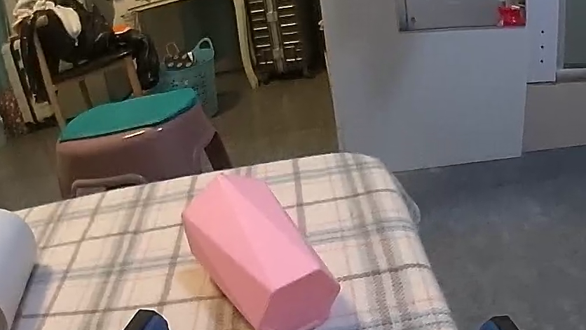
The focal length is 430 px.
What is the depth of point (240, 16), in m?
2.129
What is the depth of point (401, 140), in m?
1.321
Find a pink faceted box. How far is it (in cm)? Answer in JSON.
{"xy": [241, 235], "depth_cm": 23.7}
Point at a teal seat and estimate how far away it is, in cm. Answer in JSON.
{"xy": [144, 111], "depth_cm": 78.8}
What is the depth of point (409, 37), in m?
1.140
